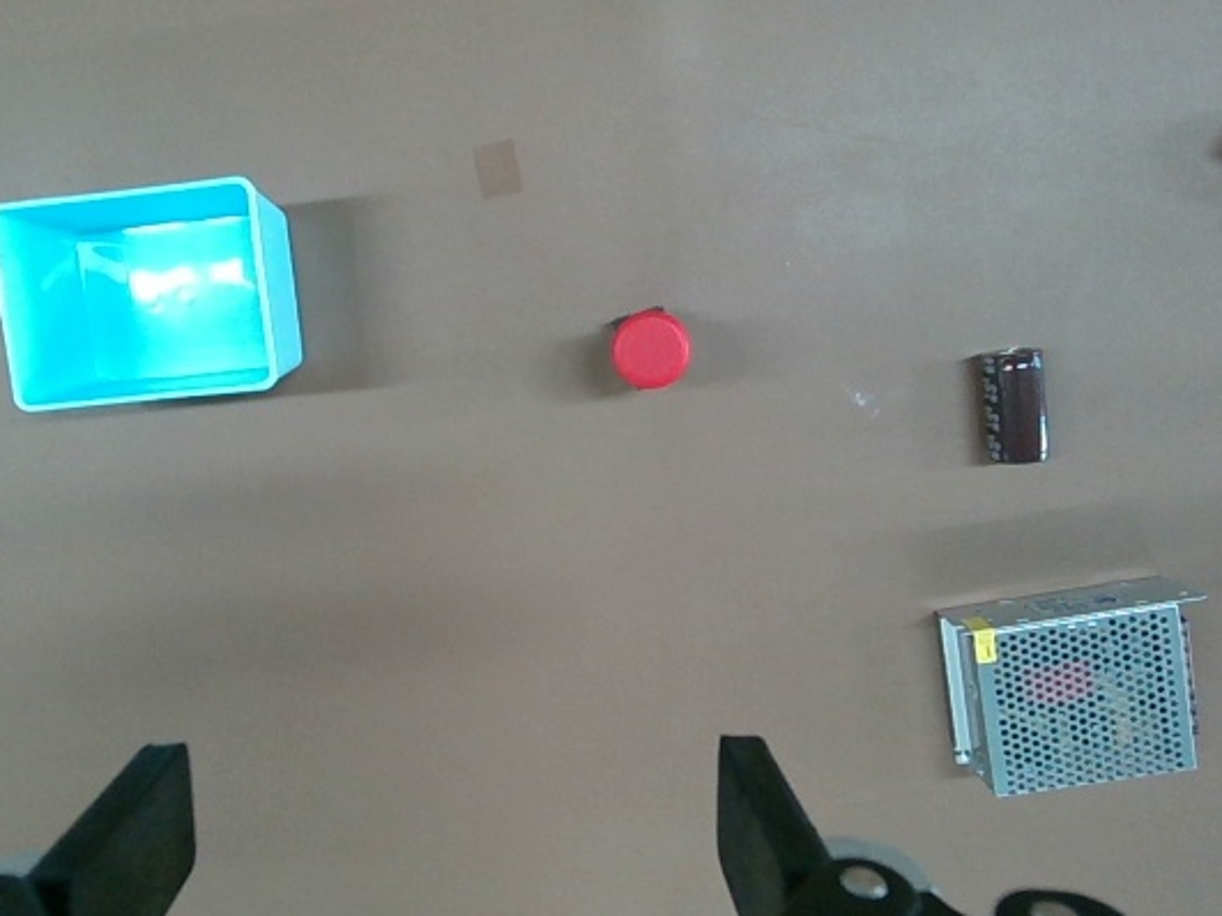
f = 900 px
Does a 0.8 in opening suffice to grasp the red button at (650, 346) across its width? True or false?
false
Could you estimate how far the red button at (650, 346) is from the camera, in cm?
approx. 44.2 cm
